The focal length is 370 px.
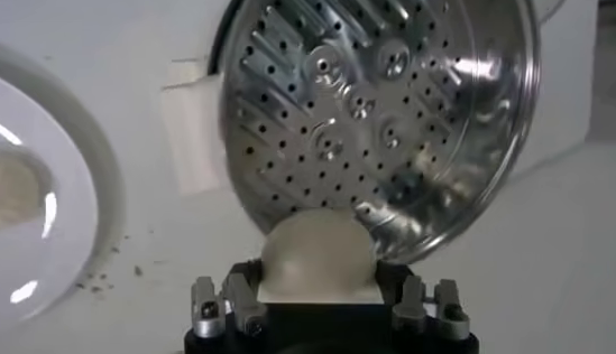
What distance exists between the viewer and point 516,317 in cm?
46.4

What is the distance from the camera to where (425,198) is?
0.411 meters

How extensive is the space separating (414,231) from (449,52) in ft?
0.606

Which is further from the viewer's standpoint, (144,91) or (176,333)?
(176,333)

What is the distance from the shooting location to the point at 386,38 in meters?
0.348

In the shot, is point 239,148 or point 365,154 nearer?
point 239,148

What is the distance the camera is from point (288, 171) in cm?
35.9

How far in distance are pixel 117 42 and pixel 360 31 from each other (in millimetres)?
262

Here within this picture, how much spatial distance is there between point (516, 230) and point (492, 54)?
36.2 centimetres

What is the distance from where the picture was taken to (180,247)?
49.8cm

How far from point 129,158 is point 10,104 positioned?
0.407 ft

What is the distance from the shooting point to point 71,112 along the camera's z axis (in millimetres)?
400

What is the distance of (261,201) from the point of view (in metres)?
0.358

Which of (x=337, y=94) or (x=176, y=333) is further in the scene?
(x=176, y=333)

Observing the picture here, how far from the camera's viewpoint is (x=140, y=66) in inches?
16.17

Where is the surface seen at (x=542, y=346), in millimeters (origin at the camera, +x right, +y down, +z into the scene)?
(273, 198, 426)

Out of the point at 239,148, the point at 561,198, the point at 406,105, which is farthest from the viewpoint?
the point at 561,198

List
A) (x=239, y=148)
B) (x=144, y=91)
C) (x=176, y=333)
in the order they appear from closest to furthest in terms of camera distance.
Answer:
(x=239, y=148)
(x=144, y=91)
(x=176, y=333)

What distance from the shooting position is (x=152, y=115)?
431mm

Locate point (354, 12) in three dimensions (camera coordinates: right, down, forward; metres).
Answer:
(0.041, -0.147, 0.330)

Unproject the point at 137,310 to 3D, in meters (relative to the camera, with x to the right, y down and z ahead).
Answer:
(-0.239, 0.188, 0.505)

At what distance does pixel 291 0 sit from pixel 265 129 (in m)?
0.111

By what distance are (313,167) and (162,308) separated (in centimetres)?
32.9
